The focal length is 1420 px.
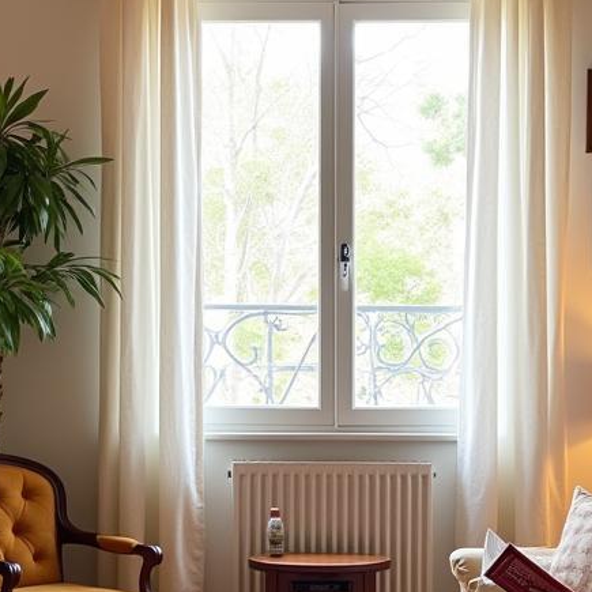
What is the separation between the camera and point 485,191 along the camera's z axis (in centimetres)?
534

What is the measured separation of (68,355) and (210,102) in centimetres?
115

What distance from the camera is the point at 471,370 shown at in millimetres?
5311

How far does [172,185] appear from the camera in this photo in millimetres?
5326

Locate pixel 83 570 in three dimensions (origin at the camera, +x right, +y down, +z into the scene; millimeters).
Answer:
(-825, 1066, 5413)

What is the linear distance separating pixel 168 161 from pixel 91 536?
1.43 metres

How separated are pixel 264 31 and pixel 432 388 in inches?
61.3

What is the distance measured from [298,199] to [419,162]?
1.63ft

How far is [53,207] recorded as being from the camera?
5.06m

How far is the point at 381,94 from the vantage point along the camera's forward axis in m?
5.69

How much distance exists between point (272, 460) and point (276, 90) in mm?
1462

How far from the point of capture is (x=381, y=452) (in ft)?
18.0

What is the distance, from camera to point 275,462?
5407mm

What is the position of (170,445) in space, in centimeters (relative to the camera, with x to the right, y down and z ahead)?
(-47, 56, 522)

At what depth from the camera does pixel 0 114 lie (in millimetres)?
5094

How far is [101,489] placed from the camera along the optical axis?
5224 millimetres

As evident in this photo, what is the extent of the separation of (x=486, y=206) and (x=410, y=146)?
0.49 m

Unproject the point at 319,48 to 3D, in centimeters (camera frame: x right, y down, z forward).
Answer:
(9, -97, 571)
